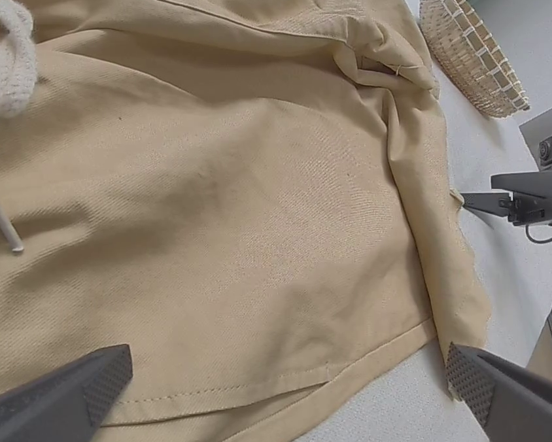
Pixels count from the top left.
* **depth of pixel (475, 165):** 379 mm
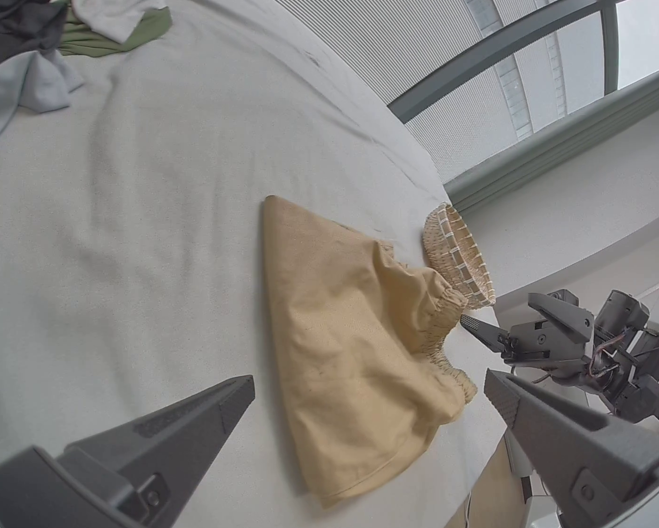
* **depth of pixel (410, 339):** 257 mm
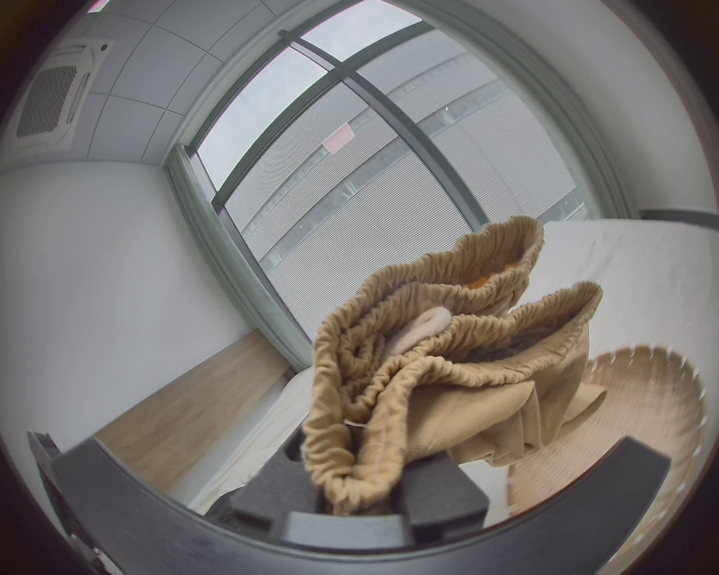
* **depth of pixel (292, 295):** 1399 mm
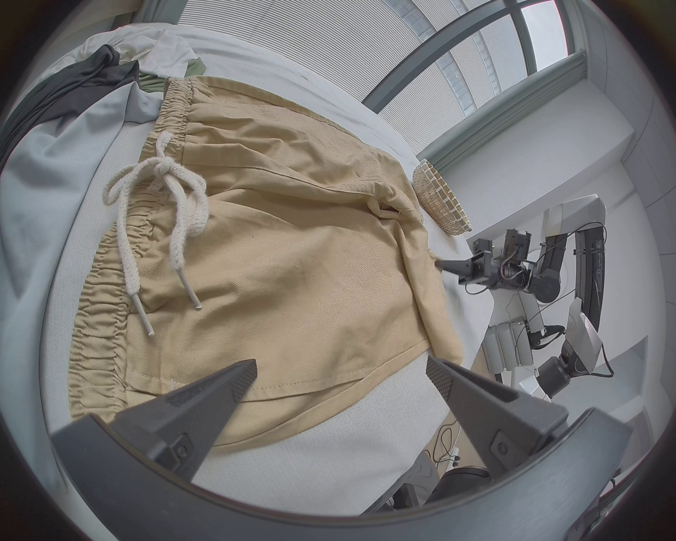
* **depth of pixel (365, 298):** 184 mm
